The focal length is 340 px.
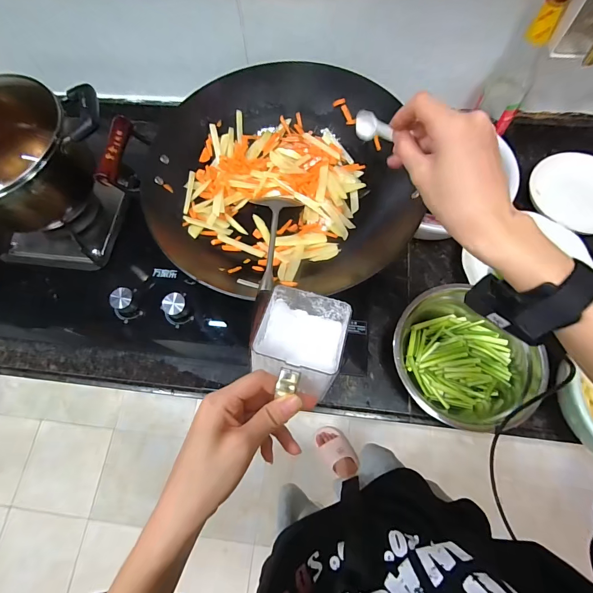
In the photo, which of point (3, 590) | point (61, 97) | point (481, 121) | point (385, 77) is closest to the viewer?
point (481, 121)

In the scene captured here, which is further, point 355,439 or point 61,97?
point 355,439

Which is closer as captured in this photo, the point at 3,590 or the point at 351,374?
the point at 351,374

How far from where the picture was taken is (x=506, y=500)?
118.9cm

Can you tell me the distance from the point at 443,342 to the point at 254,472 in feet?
3.031

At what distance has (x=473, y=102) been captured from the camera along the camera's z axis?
0.617 m

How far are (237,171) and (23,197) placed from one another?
31.8 centimetres

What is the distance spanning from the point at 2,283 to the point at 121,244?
0.748ft

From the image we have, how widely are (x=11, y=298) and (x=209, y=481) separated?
2.140ft

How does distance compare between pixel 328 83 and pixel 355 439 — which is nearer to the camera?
pixel 328 83

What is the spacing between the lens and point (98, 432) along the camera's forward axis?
1.187 m

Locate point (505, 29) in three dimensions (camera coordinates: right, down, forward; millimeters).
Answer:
(328, -420, 534)

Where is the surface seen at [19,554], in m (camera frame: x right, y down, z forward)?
(-0.889, 0.828, 1.090)

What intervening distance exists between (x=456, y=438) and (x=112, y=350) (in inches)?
44.85

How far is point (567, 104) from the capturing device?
0.653 metres

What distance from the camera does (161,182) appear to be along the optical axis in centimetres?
52.0

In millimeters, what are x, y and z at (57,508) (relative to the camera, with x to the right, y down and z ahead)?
(-796, 706, 1133)

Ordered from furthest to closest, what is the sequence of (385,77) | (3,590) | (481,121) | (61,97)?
(3,590)
(385,77)
(61,97)
(481,121)

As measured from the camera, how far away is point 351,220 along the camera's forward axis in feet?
1.829

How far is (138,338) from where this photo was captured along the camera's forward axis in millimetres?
578

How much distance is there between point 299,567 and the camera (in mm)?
385

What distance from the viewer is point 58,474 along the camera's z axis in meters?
1.151

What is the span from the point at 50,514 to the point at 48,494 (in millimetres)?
60
